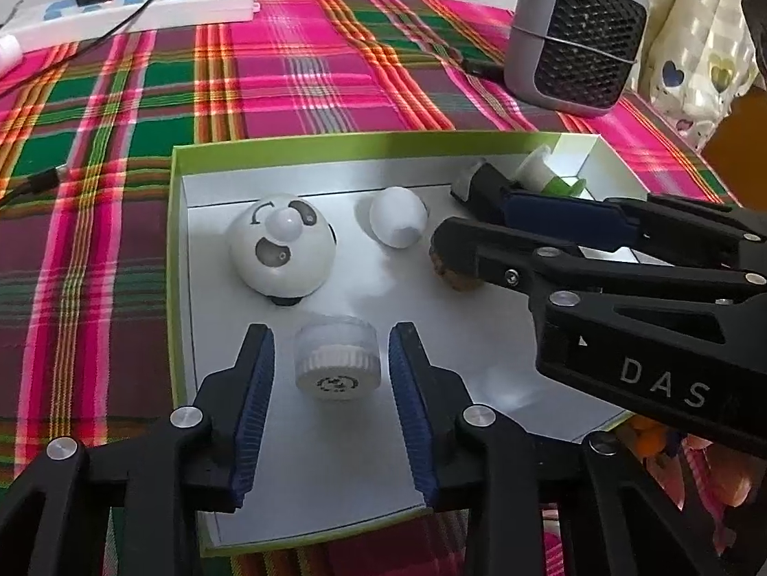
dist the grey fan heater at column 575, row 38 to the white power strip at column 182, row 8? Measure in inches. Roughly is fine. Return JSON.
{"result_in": 13}

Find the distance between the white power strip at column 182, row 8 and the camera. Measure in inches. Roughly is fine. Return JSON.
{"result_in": 13}

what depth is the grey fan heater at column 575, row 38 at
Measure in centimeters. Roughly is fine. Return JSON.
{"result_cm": 25}

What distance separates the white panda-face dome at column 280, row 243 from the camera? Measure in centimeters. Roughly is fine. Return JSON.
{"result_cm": 15}

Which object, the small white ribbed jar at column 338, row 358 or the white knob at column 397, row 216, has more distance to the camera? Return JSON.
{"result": "white knob"}

